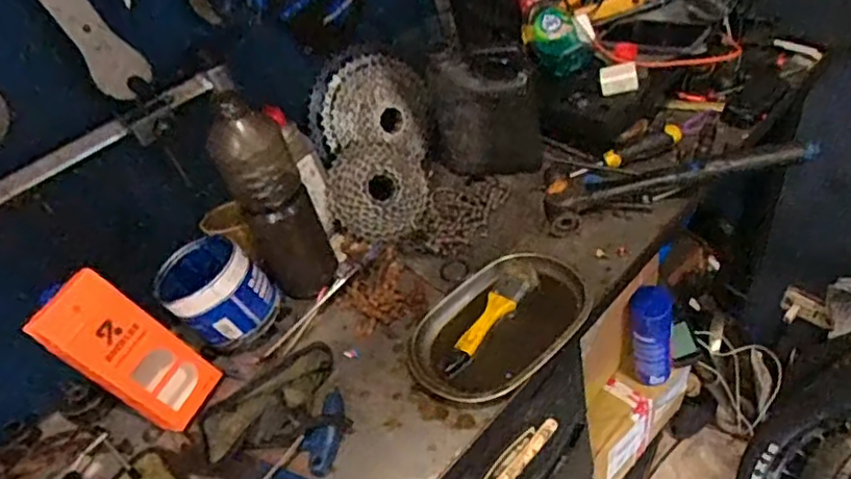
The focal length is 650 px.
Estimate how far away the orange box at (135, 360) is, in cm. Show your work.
Edge pixels: (52, 296), (199, 411)
Real size ≈ 19.2 cm
Apparent size = √((199 − 52)² + (411 − 296)²) = 187 px
Distance from the camera = focal length × real size ÷ apparent size = 650 × 19.2 ÷ 187 = 66.7 cm
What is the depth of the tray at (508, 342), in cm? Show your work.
Edge pixels: (428, 393), (568, 265)
Real size ≈ 21.4 cm
Apparent size = √((568 − 428)² + (393 − 265)²) = 190 px
Distance from the camera = focal length × real size ÷ apparent size = 650 × 21.4 ÷ 190 = 73.2 cm
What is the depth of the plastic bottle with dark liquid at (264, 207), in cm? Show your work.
Edge pixels: (221, 91), (317, 295)
Real size ≈ 25.2 cm
Apparent size = √((317 − 221)² + (295 − 91)²) = 225 px
Distance from the camera = focal length × real size ÷ apparent size = 650 × 25.2 ÷ 225 = 72.8 cm
